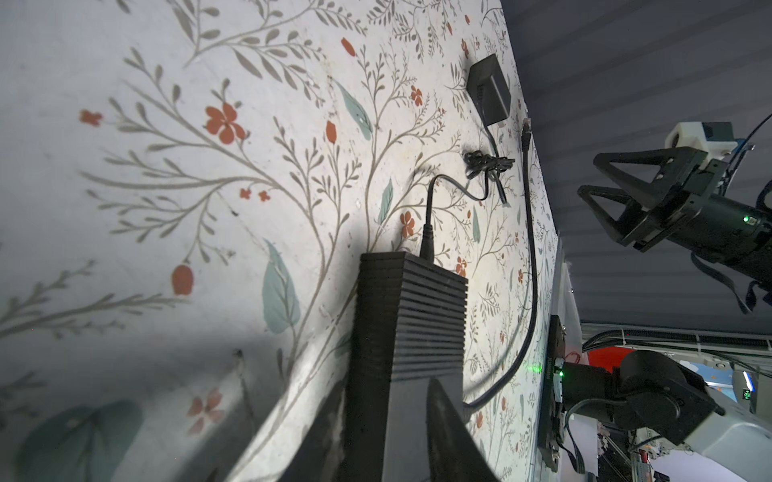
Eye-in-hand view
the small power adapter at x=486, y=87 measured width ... 1.5 inches
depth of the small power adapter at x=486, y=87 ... 10.1 inches
